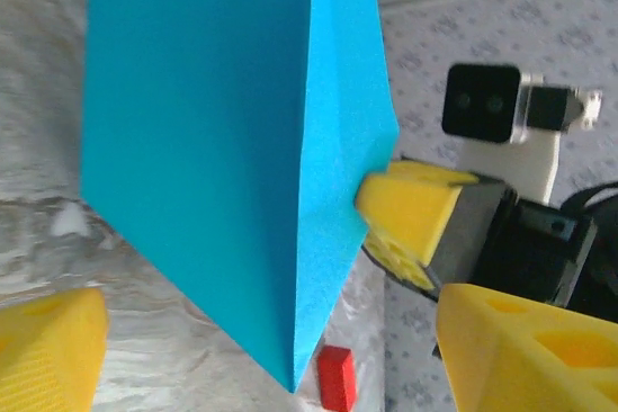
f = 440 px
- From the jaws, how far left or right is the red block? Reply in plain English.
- Around 7.4 cm to the right.
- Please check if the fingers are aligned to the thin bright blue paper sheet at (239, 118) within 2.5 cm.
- Yes.
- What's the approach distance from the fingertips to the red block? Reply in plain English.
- 24.7 cm more.
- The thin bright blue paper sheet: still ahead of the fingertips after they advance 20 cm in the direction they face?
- No.
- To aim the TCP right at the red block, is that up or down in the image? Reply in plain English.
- Should be down.
